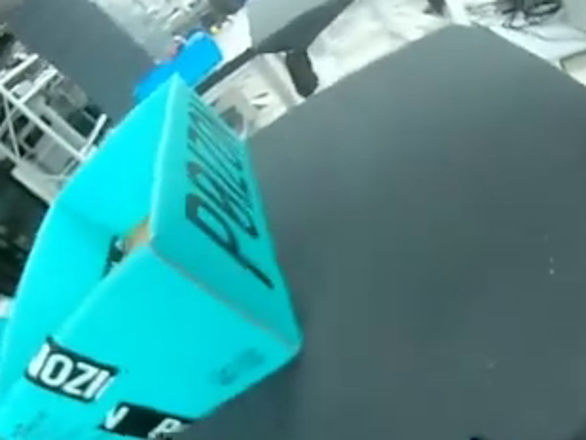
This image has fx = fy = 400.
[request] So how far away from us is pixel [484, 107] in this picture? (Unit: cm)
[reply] Close to 36.7 centimetres.
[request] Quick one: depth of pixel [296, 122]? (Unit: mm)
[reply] Somewhere near 559 millimetres.
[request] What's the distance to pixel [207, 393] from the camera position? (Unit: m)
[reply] Looks like 0.301 metres.
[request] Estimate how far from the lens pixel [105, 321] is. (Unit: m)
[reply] About 0.230 metres.
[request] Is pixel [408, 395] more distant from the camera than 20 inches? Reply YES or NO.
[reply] NO.
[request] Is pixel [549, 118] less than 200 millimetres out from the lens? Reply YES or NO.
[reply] NO.
